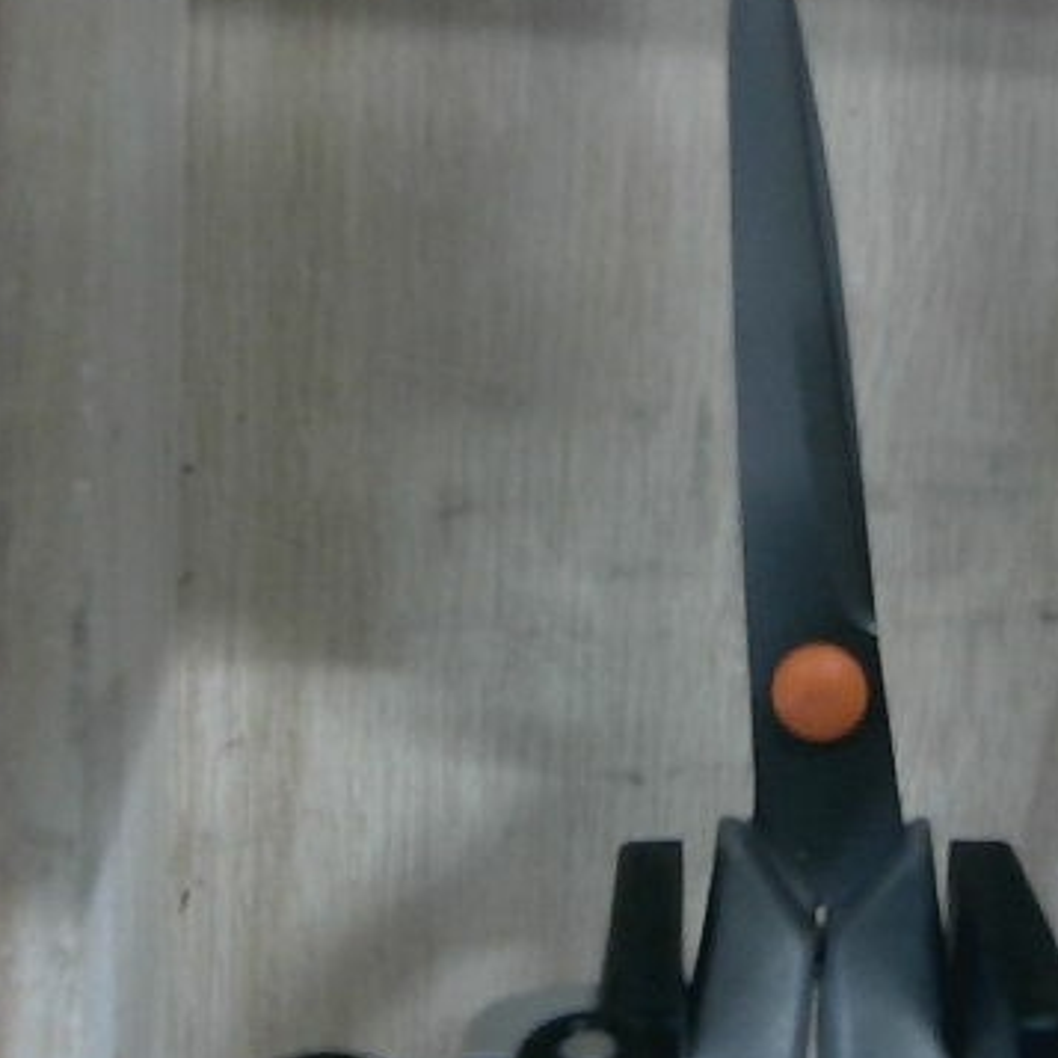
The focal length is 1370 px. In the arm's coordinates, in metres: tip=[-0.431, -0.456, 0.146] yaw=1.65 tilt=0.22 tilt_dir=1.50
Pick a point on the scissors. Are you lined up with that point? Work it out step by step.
Scissors: pixel (854, 1009)
Spot straight below the gripper: (813, 926)
Offset right in the image ≈ -0.001 m
Offset up in the image ≈ 0.000 m
Image right, in the arm's axes = (cos(yaw), sin(yaw)) = (cos(1.65), sin(1.65)) = (-0.079, 0.997)
Image up, in the arm's axes = (-sin(yaw), cos(yaw)) = (-0.997, -0.079)
Move = offset right × image right + offset up × image up = -0.001 × (-0.079, 0.997) + 0.000 × (-0.997, -0.079) = (0.000, -0.001) m
Target = tip + move = (-0.431, -0.456) + (0.000, -0.001) = (-0.431, -0.457) m
Length of the move = √(0.000² + (-0.001)²) = 0.001 m
Lined up (within 0.02 m)? 0.001 < 0.02, so yes
